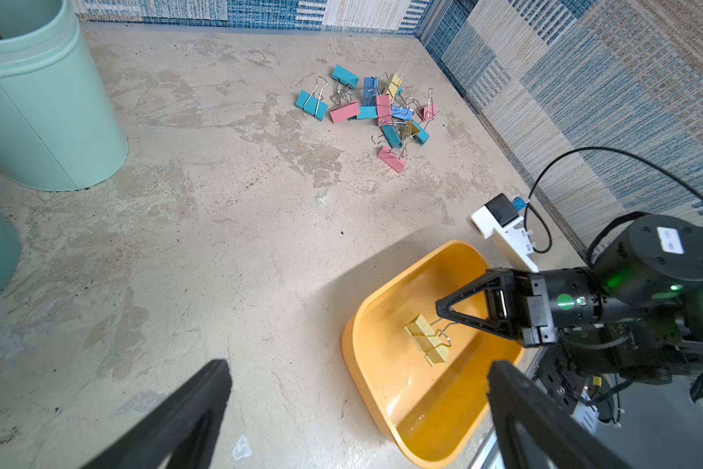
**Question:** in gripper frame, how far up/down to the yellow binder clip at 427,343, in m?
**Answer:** Down: 0.185 meters.

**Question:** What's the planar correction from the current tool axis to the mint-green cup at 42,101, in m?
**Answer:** Left: 0.243 meters; up: 0.070 meters.

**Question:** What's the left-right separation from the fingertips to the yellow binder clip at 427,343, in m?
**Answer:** Right: 0.080 meters.

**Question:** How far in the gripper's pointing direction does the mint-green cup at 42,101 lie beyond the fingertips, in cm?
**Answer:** 15.9 centimeters.

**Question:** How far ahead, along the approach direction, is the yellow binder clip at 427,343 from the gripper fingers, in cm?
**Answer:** 16.6 centimeters.

